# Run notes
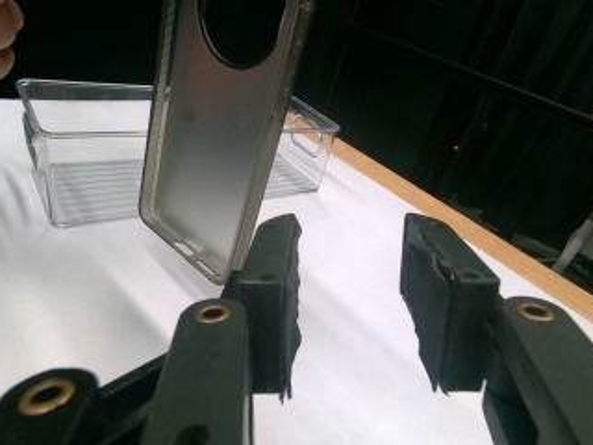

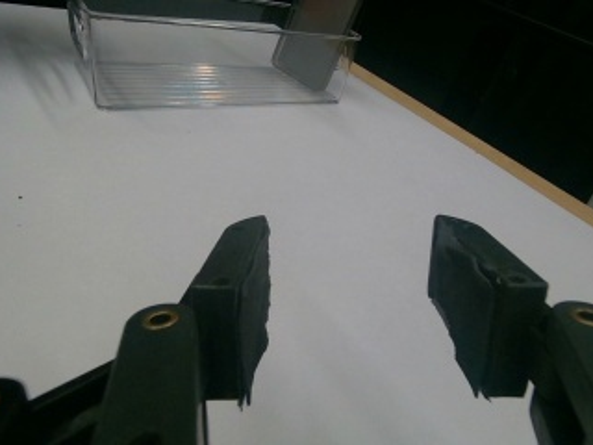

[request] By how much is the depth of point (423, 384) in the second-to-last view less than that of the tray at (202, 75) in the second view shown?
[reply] 10.7 cm
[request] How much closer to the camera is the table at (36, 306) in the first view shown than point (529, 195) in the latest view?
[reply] 14.6 cm
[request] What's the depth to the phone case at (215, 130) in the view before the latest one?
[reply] 18.3 cm
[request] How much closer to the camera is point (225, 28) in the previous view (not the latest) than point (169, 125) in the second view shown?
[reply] 16.2 cm
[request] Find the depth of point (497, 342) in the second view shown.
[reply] 7.3 cm
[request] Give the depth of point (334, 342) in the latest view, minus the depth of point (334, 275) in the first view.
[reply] -11.8 cm
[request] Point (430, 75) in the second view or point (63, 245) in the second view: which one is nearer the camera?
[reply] Point (63, 245) in the second view
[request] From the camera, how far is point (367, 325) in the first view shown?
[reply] 28.3 cm
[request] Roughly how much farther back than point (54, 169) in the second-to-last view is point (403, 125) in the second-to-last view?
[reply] 130.2 cm
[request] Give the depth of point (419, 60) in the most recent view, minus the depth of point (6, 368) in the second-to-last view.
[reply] 134.4 cm
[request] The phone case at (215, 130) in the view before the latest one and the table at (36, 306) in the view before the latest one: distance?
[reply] 15.4 cm
